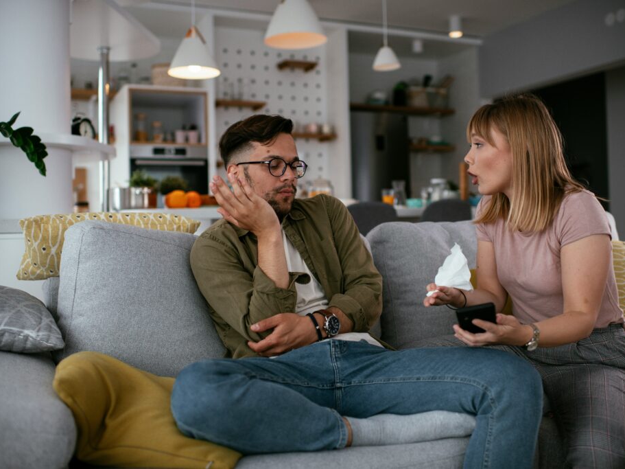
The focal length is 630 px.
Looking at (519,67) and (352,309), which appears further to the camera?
(519,67)

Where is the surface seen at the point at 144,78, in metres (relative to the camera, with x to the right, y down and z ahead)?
(-1.74, -1.61, 6.56)

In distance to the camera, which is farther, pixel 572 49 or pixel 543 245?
pixel 572 49

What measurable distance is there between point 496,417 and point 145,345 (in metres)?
0.90

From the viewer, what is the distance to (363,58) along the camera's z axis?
25.8 feet

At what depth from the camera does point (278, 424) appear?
129cm

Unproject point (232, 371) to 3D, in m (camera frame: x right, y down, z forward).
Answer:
(-0.16, 0.28, 1.31)

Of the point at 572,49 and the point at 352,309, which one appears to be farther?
the point at 572,49

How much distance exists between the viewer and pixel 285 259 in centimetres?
168

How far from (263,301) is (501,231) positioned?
675mm

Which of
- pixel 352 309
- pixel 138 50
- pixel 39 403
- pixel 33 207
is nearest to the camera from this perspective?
pixel 39 403

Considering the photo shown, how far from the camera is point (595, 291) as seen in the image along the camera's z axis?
1.47m

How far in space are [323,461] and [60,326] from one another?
2.65 feet

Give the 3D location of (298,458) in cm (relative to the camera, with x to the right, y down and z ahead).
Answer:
(-3, 46, 131)

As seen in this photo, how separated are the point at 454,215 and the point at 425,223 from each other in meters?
2.17

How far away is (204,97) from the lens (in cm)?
632

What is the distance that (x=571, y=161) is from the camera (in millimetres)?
1772

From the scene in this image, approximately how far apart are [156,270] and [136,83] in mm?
5392

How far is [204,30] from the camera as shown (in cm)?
643

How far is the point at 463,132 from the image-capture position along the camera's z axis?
25.3 ft

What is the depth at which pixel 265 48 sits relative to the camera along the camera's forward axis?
7077 mm

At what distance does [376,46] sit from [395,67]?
1.63 m

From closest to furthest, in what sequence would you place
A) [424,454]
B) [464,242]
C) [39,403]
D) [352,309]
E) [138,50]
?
1. [39,403]
2. [424,454]
3. [352,309]
4. [464,242]
5. [138,50]
